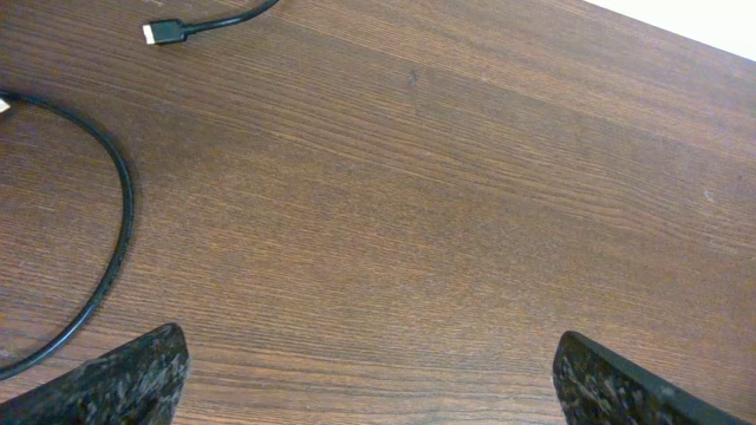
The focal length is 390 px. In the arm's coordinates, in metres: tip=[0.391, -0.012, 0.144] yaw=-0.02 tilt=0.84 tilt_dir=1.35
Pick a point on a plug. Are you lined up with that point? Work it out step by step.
Plug: pixel (163, 31)
Going straight down, the gripper lands at: (323, 352)
Gap right in the picture ≈ -0.127 m
Gap up in the picture ≈ 0.212 m
Picture right, in the arm's axes = (cos(yaw), sin(yaw)) = (cos(-0.02), sin(-0.02)) = (1.000, -0.020)
Picture up, in the arm's axes = (-sin(yaw), cos(yaw)) = (0.020, 1.000)
Move = gap right × picture right + gap up × picture up = -0.127 × (1.000, -0.020) + 0.212 × (0.020, 1.000) = (-0.123, 0.215) m
Goal = tip + move = (0.391, -0.012) + (-0.123, 0.215) = (0.268, 0.203) m
Distance to move = √((-0.123)² + 0.215²) = 0.248 m
Lined up (within 0.02 m)? 0.248 ≥ 0.02, so no
